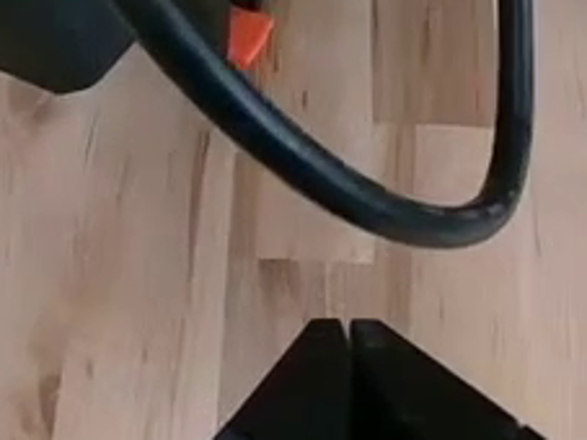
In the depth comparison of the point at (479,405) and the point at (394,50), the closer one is the point at (479,405).
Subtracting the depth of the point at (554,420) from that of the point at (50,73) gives -8 cm.
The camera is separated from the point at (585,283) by 26 cm.
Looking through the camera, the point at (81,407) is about 23 cm away.
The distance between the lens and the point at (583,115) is 28 cm.
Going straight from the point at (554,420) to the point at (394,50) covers 13 cm.
